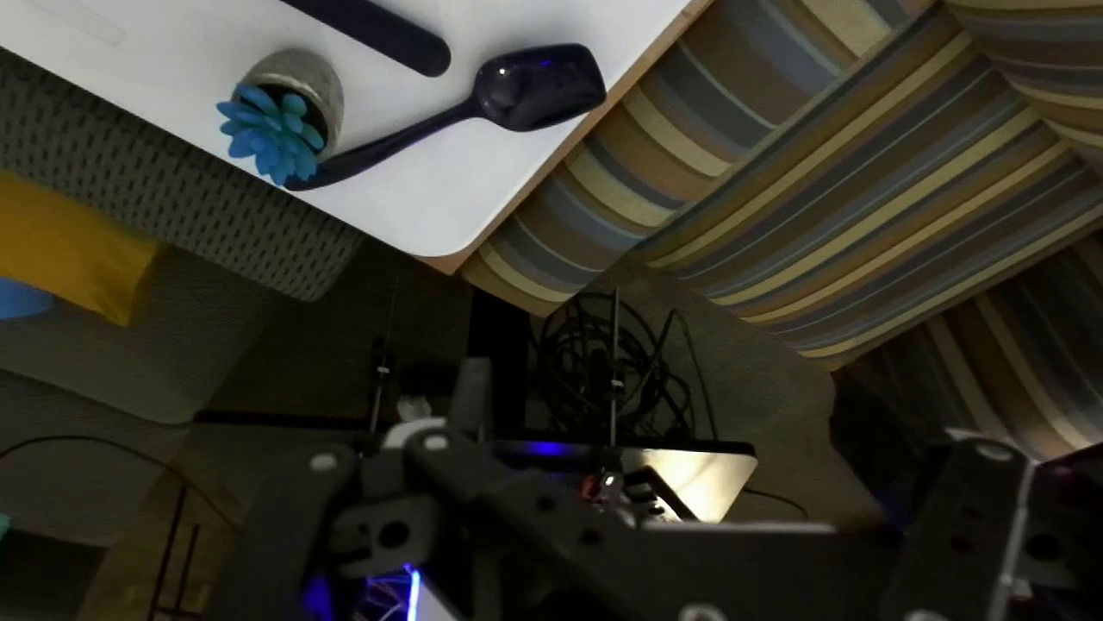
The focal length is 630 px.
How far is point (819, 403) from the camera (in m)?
1.895
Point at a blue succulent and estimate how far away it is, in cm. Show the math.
Location: (265, 128)
Edges: (222, 126), (322, 146)
Size in pixels = sqrt((322 - 222)**2 + (146 - 126)**2) = 102 px
True size ~ 5.7 cm
Distance from the camera = focal length * true size / size in pixels = 630 * 5.7 / 102 = 35.2 cm
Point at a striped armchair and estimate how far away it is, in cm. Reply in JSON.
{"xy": [840, 165], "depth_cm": 71.8}
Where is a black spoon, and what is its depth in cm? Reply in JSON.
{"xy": [538, 87], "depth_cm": 37.8}
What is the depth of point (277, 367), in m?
1.794
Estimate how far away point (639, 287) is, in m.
0.875
